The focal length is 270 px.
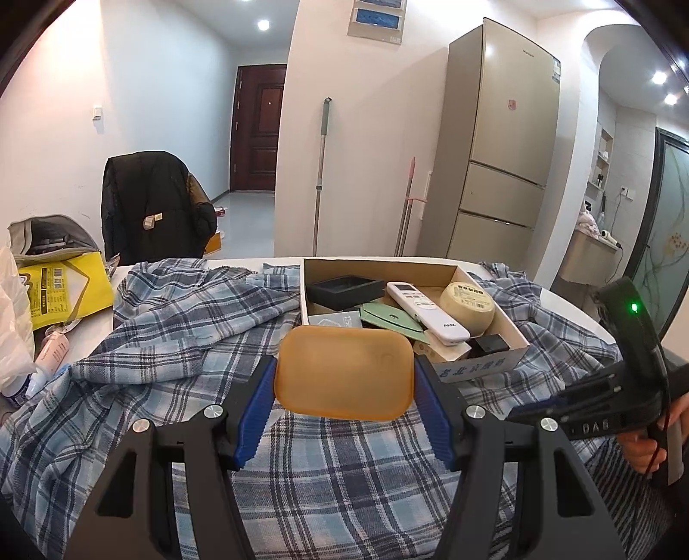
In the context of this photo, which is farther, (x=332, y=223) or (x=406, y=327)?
(x=332, y=223)

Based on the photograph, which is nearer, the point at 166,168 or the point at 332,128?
the point at 166,168

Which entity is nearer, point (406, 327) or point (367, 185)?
point (406, 327)

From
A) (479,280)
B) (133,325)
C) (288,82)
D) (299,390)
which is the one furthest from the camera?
(288,82)

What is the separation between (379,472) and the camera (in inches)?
6.32

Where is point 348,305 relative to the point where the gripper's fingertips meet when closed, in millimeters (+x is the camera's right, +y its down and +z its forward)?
(5, -19, 150)

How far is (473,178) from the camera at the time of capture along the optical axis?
41.58 inches

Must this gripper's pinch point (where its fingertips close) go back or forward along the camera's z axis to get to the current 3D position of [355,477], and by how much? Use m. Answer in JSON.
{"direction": "forward", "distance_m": 0.025}

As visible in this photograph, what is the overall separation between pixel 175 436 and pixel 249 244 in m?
2.387

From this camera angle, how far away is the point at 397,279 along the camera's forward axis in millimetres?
378

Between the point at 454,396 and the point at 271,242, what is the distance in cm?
241.8

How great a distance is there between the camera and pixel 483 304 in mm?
285

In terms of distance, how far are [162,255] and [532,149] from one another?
193.1 cm

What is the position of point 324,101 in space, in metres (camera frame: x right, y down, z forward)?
(-0.117, -1.085, 1.237)

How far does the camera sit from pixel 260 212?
3.103 m

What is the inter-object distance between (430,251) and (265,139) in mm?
3374

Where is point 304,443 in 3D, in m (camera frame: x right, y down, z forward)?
(-0.030, 0.114, 0.173)

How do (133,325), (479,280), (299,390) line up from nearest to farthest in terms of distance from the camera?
(299,390)
(133,325)
(479,280)

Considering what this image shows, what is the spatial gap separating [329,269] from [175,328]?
20.7cm

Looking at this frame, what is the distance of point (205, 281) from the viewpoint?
1.067 feet

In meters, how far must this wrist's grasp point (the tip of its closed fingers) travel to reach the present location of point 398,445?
0.111

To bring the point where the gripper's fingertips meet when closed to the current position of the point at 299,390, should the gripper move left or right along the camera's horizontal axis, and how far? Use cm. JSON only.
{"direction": "left", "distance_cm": 1.9}

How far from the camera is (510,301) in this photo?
1.192 ft

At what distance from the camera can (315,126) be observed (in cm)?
131.5

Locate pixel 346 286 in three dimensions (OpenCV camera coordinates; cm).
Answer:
(0.2, -0.6, 33.8)

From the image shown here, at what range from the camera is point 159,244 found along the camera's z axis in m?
1.053

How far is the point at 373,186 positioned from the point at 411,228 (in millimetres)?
392
